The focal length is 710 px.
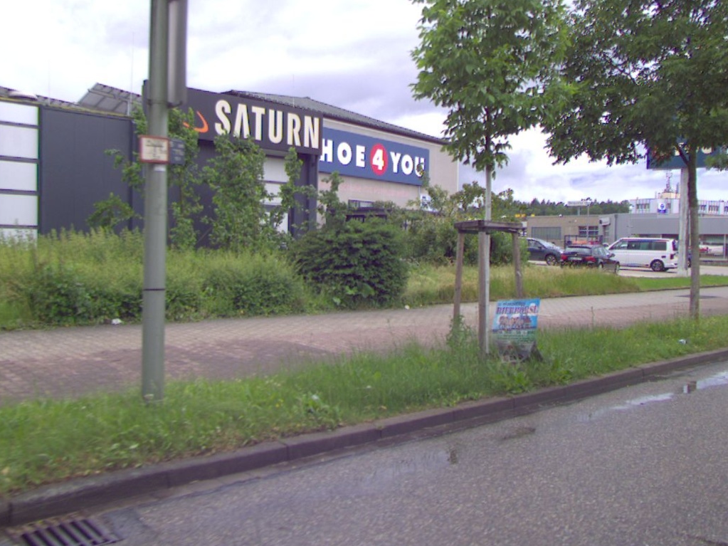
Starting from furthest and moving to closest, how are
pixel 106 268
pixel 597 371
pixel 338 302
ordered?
pixel 338 302 > pixel 106 268 > pixel 597 371

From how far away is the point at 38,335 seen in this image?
30.9 feet

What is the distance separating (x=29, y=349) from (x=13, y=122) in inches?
571

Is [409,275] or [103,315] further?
[409,275]

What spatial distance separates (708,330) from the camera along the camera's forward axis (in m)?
12.3

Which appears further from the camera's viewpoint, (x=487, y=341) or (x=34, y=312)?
(x=34, y=312)

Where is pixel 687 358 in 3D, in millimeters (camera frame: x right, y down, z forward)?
(4557, 1164, 10510)

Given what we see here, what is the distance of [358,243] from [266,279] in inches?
97.7

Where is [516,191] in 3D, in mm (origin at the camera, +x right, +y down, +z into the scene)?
(5433, -2839, 25984)

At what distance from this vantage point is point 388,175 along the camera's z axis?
195 feet

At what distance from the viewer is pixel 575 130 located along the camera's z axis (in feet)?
45.4

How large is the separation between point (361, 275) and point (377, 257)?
2.26ft

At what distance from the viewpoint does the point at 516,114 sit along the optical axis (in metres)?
7.80

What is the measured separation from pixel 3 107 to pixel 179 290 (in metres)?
11.9

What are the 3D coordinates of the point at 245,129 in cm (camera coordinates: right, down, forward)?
(-434, -502, 2539)

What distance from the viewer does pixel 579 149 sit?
13676 millimetres

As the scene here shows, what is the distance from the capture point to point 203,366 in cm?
789

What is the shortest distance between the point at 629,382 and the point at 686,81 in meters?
5.13

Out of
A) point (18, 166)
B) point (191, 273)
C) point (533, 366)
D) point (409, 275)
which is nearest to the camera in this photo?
point (533, 366)

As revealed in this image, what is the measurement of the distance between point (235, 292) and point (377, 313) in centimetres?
285

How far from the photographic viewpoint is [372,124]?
57608mm

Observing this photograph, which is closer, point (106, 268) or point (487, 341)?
point (487, 341)

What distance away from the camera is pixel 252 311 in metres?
13.0
